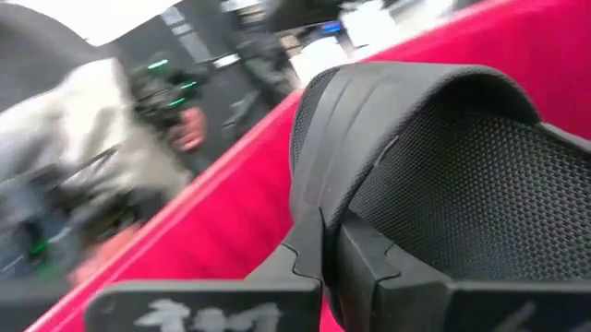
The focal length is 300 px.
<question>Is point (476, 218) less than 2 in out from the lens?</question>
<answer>no</answer>
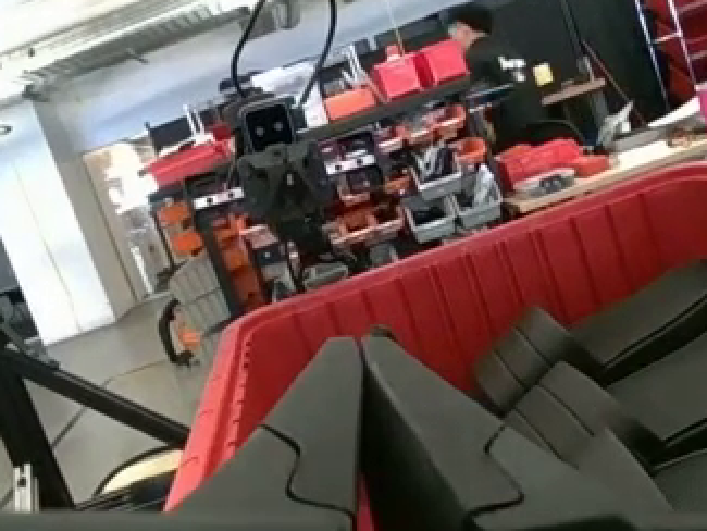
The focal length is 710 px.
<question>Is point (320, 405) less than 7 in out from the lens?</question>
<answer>yes</answer>
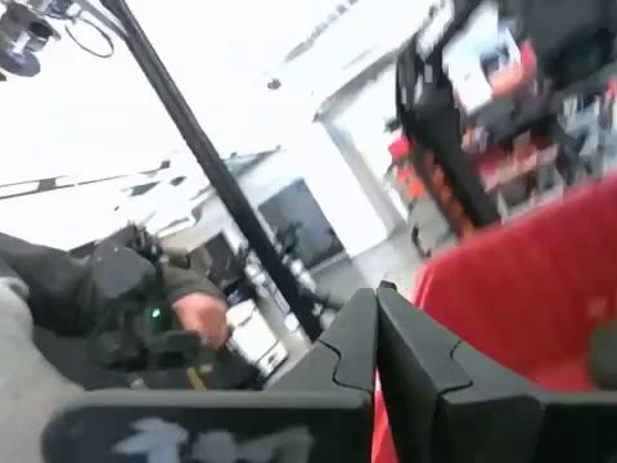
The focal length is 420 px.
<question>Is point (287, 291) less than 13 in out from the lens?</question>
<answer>no</answer>
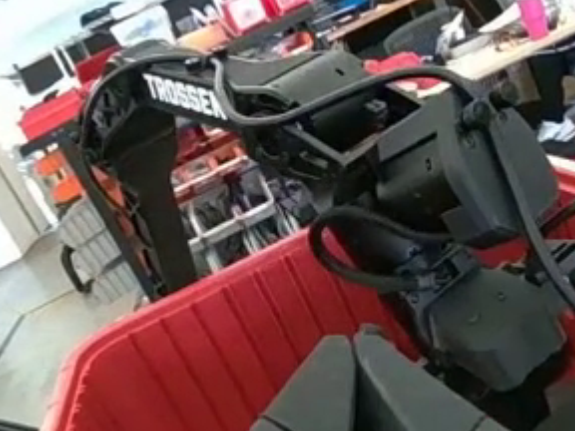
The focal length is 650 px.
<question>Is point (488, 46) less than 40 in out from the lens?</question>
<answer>no</answer>
